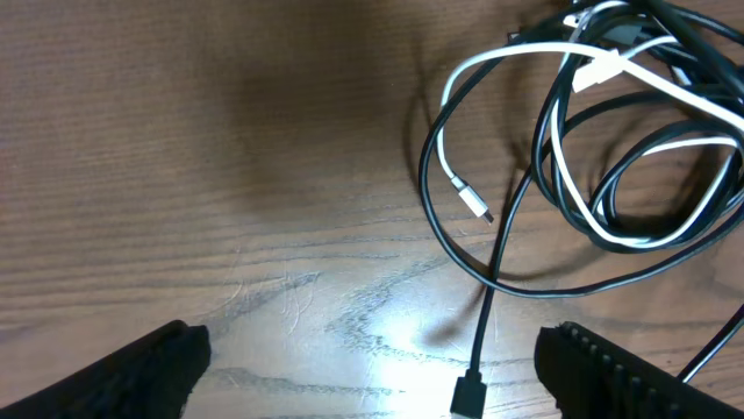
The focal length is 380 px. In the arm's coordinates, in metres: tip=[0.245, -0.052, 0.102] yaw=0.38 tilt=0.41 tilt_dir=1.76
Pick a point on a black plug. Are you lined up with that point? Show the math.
Black plug: pixel (469, 399)
Going straight down, the gripper lands at: (356, 259)
Gap right in the image ≈ 0.061 m
Gap up in the image ≈ -0.074 m
Image right, in the arm's axes = (cos(yaw), sin(yaw)) = (cos(0.38), sin(0.38)) = (0.929, 0.371)
Image up, in the arm's axes = (-sin(yaw), cos(yaw)) = (-0.371, 0.929)
Move = gap right × image right + gap up × image up = 0.061 × (0.929, 0.371) + (-0.074) × (-0.371, 0.929) = (0.084, -0.046) m
New position = tip + move = (0.245, -0.052) + (0.084, -0.046) = (0.329, -0.098) m
Length of the move = √(0.084² + (-0.046)²) = 0.096 m
Lined up (within 0.02 m)? 0.096 ≥ 0.02, so no
